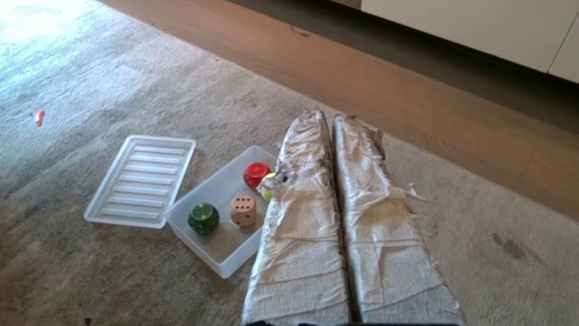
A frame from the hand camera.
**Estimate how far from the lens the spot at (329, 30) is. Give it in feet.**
The z-distance from the camera to the spot at (329, 30) is 5 ft.

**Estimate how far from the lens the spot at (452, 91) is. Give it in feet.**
The z-distance from the camera to the spot at (452, 91) is 4 ft.

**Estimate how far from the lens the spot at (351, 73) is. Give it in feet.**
The z-distance from the camera to the spot at (351, 73) is 4 ft.

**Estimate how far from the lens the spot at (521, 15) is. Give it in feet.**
The z-distance from the camera to the spot at (521, 15) is 4 ft.

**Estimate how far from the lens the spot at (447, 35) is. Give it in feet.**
The z-distance from the camera to the spot at (447, 35) is 4 ft.

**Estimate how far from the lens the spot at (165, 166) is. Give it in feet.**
The z-distance from the camera to the spot at (165, 166) is 3 ft.

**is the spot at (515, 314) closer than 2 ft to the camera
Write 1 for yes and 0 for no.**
0

